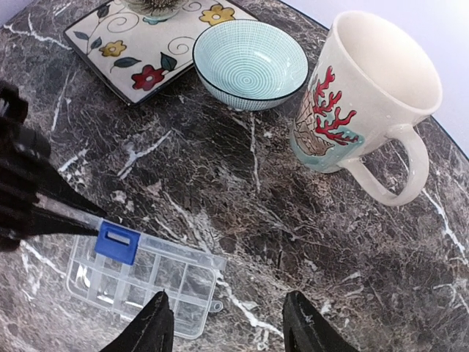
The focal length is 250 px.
(1) Assuming they are the same real size, which would fill more of this camera's frame, the floral tile located at column 137, row 53 or the blue latch?
Solution: The blue latch
(2) To separate the mug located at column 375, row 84 from the blue latch by inserting the gripper between them, on which side of the mug does it enter in the image, left or right?
Solution: Left
(3) Consider two claims. First: the floral tile located at column 137, row 53 is farther from the lens than the blue latch. Second: the blue latch is farther from the lens than the floral tile located at column 137, row 53. Which one is wrong, the second claim or the first claim?
Solution: The second claim
(4) Reading the image line by line, starting at the top like a page of text, which of the mug or the blue latch comes earlier?
Solution: The mug
(5) If the blue latch were shoved to the right across the picture, would it head toward the middle or the edge?
Solution: The middle
(6) Which vertical line of a 3x3 composition grid lies closer to the mug: right or left?
Solution: Right
